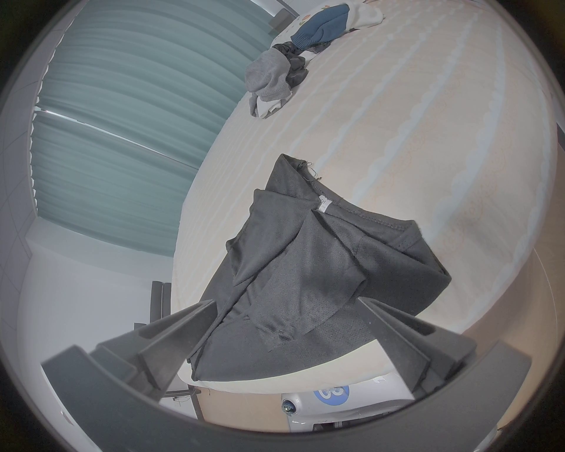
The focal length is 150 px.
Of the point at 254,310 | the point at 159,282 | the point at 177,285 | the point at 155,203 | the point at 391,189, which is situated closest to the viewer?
the point at 391,189

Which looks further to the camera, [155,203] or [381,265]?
[155,203]

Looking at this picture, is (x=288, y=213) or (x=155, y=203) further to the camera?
(x=155, y=203)

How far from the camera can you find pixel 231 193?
1.283 feet

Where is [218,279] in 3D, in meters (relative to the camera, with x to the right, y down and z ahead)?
(-0.132, 0.109, 0.294)

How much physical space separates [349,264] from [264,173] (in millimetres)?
238

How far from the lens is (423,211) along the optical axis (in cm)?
9.7

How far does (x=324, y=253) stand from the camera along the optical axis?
14.0cm

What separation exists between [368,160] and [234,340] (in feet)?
1.03

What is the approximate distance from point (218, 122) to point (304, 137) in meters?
1.47

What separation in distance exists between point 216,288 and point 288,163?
274 mm

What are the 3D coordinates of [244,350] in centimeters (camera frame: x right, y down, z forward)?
(-5.7, 18.7, 18.7)

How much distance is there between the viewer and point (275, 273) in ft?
0.58

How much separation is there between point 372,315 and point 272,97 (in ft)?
1.48

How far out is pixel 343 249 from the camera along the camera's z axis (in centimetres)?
13.0

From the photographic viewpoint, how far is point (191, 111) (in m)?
1.06

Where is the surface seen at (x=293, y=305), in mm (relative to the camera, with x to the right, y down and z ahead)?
(11, 79, 143)

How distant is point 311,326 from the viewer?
0.12m

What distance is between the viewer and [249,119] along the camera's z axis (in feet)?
1.69

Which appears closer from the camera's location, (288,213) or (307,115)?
(288,213)

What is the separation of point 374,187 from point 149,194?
6.947ft

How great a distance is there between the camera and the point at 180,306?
1.789ft

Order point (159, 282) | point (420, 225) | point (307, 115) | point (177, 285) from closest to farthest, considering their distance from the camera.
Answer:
point (420, 225)
point (307, 115)
point (177, 285)
point (159, 282)
